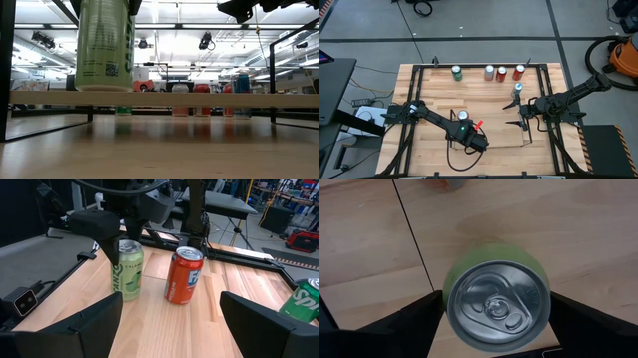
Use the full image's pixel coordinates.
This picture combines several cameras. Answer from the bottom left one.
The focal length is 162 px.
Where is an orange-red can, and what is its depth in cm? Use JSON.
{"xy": [184, 276], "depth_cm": 31.7}
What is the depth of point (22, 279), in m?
1.550
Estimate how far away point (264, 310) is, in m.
0.075
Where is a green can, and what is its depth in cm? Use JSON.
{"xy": [126, 273], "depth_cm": 30.3}
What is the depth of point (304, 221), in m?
4.045
